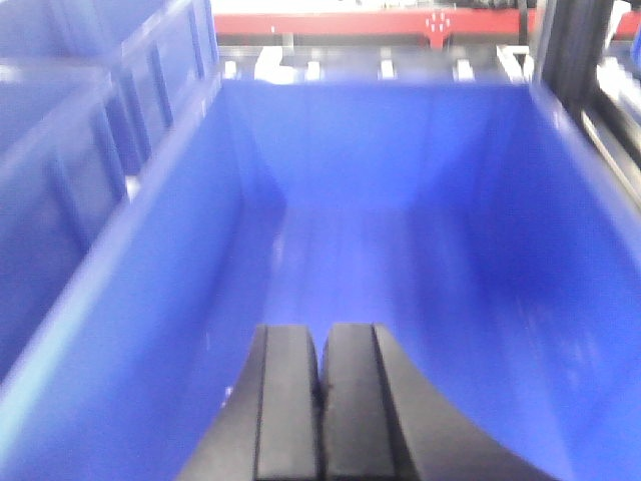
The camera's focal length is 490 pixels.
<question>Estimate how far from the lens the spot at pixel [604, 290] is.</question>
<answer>34.5 centimetres</answer>
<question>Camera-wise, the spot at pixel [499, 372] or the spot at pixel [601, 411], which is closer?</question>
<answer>the spot at pixel [601, 411]</answer>
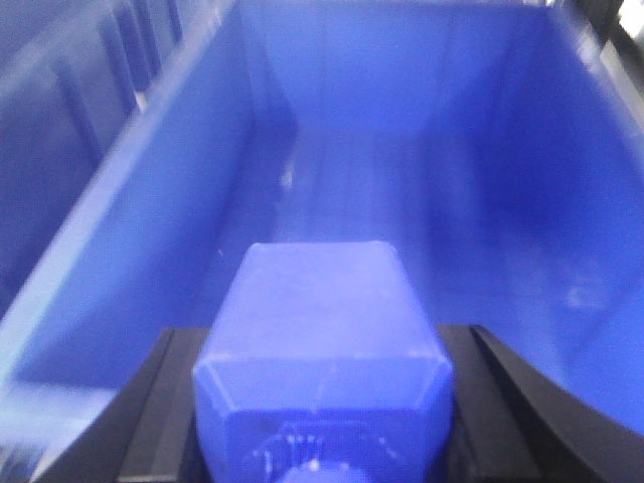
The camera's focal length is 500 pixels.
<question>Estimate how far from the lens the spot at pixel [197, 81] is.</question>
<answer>41.7 centimetres</answer>
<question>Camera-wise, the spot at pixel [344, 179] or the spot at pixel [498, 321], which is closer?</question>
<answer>the spot at pixel [498, 321]</answer>
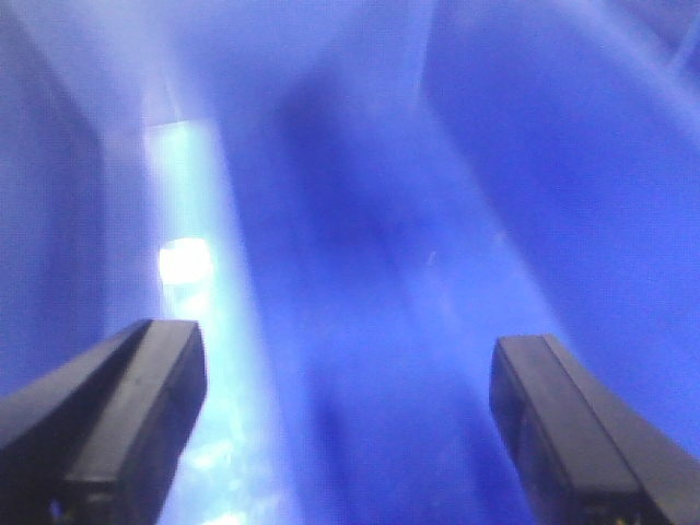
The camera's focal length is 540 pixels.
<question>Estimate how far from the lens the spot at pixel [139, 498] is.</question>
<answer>8.2 centimetres</answer>
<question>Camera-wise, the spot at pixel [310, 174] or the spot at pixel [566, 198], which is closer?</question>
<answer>the spot at pixel [566, 198]</answer>
